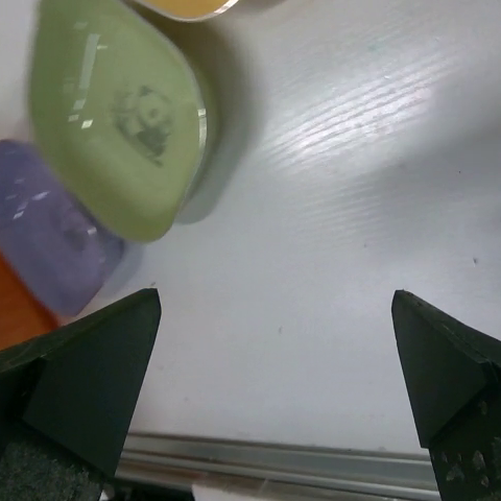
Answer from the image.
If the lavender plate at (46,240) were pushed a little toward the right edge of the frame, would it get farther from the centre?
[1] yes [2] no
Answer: 2
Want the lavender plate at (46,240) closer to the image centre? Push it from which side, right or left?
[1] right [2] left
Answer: 2
